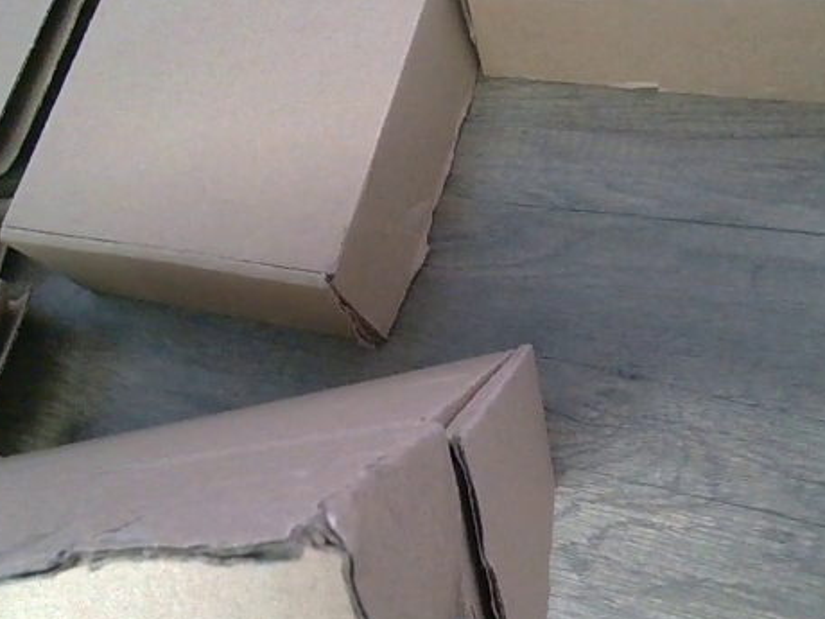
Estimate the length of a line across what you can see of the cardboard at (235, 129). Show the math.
True size ≈ 19.7 cm
Edge pixels: (59, 96), (447, 170)
Apparent size = sqrt((447 - 59)^2 + (170 - 96)^2) = 395 px
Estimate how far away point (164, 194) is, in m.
0.310
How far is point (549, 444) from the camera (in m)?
0.292
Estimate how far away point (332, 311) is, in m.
0.301
